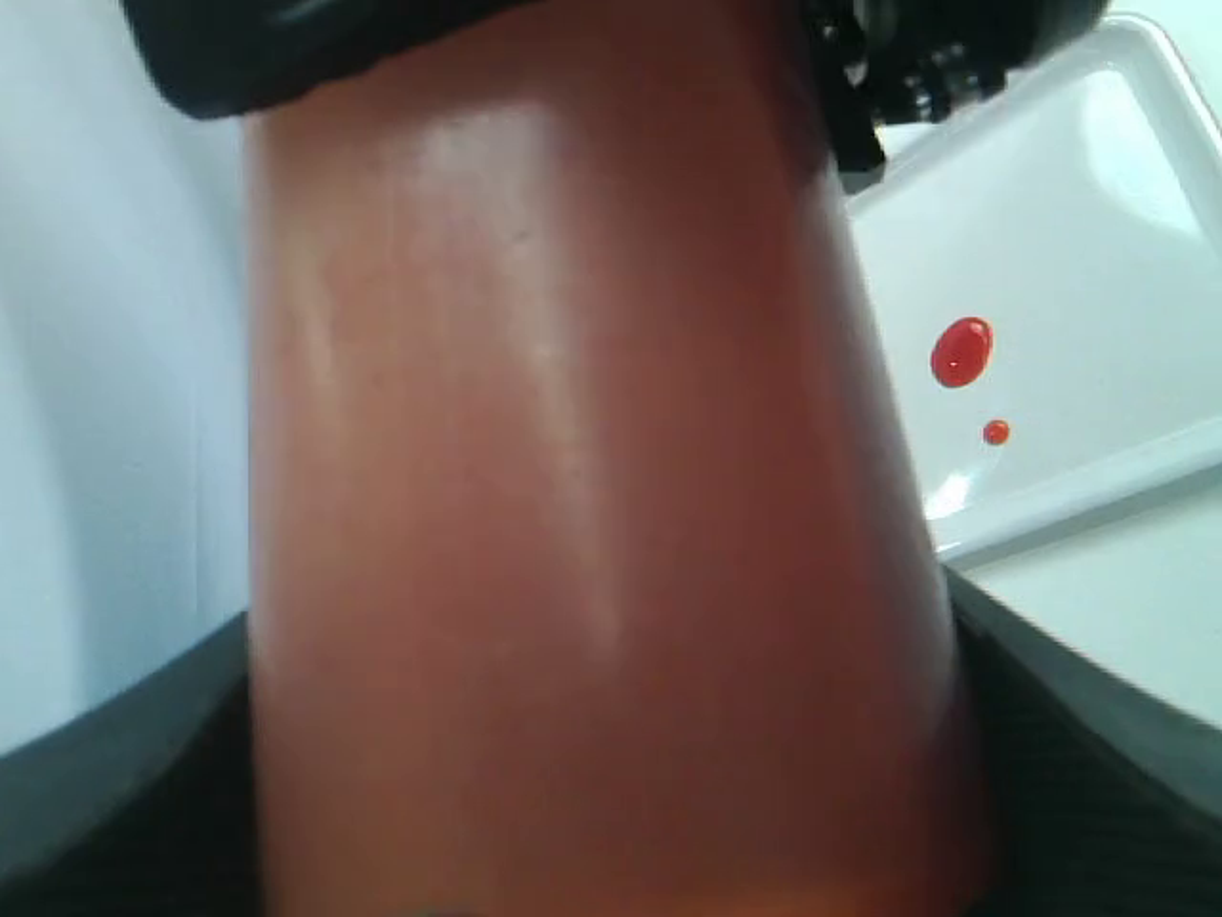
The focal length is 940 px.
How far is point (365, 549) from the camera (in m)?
0.081
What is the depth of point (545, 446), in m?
0.079
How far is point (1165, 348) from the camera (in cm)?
35.6
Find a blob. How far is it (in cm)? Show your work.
Position in the image: (961, 348)
Edge pixels: (936, 379), (990, 325)
Size in pixels = sqrt((990 - 936)^2 + (379 - 325)^2) = 76 px
Real size ≈ 3.2 cm
Depth = focal length * real size / size in pixels = 940 * 3.2 / 76 = 39.6 cm
